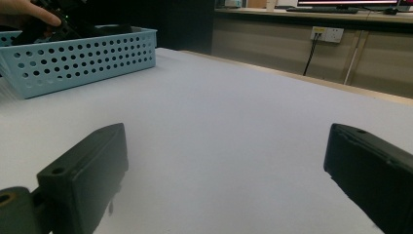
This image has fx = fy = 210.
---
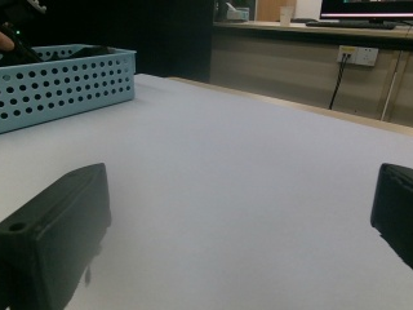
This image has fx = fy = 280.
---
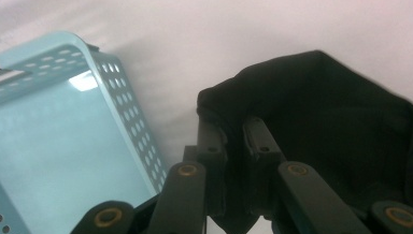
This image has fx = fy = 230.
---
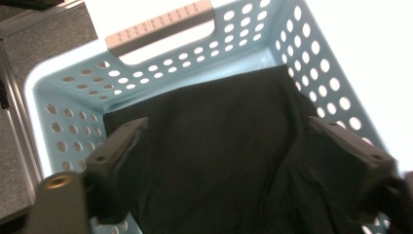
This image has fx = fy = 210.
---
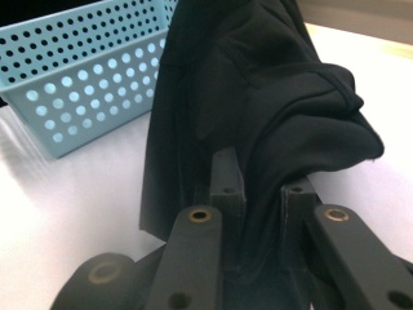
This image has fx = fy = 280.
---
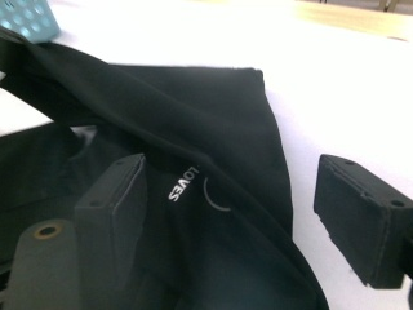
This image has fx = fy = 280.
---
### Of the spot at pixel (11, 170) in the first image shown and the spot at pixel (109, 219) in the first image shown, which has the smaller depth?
spot at pixel (109, 219) in the first image shown

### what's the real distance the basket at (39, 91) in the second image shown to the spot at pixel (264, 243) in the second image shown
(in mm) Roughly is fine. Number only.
364

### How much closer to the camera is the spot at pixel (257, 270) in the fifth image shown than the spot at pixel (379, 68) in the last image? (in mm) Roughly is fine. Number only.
165

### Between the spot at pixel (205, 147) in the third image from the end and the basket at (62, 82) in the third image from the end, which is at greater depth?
spot at pixel (205, 147) in the third image from the end

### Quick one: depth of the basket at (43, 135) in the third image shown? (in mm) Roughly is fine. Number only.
260

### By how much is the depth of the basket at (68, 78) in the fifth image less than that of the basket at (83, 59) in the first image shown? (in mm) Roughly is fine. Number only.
130

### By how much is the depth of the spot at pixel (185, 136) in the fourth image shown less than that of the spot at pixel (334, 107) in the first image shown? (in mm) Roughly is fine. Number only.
132

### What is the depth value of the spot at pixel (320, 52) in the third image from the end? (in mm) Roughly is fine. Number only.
152

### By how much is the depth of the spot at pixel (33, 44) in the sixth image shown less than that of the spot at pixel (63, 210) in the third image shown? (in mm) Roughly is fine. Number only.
94

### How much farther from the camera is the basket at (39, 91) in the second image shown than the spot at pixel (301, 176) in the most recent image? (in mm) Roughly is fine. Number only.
199

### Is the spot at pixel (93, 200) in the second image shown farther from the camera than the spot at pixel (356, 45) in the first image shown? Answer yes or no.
No.

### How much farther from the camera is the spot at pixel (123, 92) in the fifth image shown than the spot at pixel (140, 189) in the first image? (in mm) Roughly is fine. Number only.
108

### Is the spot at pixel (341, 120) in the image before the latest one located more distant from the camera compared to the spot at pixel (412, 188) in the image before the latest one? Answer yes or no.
No.

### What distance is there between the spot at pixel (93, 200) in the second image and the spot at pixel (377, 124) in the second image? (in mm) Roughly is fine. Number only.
506

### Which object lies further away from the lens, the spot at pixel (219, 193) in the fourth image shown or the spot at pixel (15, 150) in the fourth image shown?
spot at pixel (15, 150) in the fourth image shown

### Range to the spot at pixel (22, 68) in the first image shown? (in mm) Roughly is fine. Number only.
325

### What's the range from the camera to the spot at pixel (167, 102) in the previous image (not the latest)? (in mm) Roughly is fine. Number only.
162

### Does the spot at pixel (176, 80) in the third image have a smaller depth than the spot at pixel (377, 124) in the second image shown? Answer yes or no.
Yes.

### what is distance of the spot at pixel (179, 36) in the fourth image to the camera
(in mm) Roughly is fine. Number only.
171

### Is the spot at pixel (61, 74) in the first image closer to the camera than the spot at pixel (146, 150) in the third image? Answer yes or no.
No.

